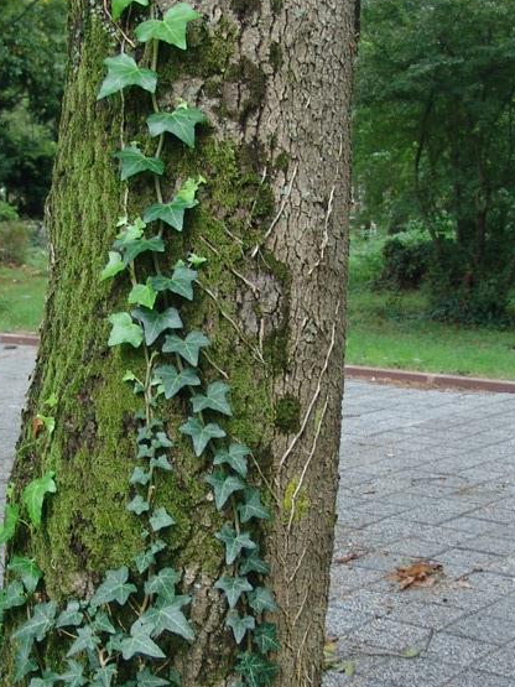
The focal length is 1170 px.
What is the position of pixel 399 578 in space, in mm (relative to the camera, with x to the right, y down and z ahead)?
(610, 1013, 4977)

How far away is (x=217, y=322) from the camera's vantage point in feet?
7.25

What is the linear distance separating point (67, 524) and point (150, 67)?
34.2 inches

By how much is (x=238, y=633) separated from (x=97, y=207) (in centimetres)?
85

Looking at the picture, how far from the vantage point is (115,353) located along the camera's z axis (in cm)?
221

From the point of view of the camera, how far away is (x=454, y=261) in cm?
1591

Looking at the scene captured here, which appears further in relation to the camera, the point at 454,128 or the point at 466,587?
the point at 454,128

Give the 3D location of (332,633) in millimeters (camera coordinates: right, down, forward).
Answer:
(281, 1083, 4296)

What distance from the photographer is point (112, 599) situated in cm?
213

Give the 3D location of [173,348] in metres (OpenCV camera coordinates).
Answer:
(-0.15, 0.01, 2.15)

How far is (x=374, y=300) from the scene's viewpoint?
691 inches

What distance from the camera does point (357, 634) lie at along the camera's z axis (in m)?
4.31

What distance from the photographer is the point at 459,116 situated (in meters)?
15.2

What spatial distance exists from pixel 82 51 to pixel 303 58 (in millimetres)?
430

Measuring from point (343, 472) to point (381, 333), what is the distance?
27.0 ft

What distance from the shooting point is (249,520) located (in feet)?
7.21

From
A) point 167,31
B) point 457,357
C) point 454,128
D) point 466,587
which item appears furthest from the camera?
point 454,128

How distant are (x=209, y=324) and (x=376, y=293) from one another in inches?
624

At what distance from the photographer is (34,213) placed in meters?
31.9

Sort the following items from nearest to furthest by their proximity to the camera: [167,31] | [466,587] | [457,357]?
1. [167,31]
2. [466,587]
3. [457,357]

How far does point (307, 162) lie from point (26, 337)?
484 inches

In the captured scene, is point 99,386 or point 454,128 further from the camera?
point 454,128
